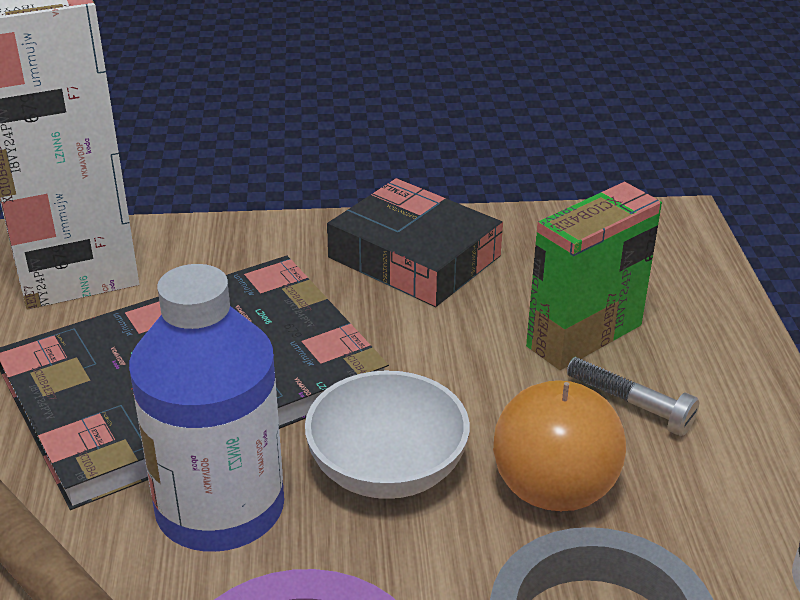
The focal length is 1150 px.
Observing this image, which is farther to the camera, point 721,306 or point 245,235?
point 245,235

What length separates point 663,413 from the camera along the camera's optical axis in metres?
0.615

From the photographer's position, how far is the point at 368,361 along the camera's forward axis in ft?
2.104

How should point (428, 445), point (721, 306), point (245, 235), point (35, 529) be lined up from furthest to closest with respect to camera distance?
1. point (245, 235)
2. point (721, 306)
3. point (428, 445)
4. point (35, 529)

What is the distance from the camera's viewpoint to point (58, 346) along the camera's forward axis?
650 mm

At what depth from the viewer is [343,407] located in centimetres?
60.9

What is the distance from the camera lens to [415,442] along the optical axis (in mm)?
606

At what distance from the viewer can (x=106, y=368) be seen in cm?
63.5

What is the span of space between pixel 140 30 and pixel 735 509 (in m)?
2.808

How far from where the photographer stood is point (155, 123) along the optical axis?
8.806 ft

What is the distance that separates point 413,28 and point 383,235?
8.242ft

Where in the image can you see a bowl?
(387,433)

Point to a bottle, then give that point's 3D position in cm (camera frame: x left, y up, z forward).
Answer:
(208, 415), at (8.3, -5.0, 49.9)

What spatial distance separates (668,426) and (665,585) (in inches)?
4.53

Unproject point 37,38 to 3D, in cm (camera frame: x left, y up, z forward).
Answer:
(19.3, 13.9, 61.2)

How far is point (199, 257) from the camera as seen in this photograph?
0.751 meters

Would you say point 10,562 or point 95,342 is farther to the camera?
point 95,342

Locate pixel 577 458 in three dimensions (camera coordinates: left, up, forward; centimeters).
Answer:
(-8.3, -7.4, 53.6)

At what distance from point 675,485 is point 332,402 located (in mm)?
182
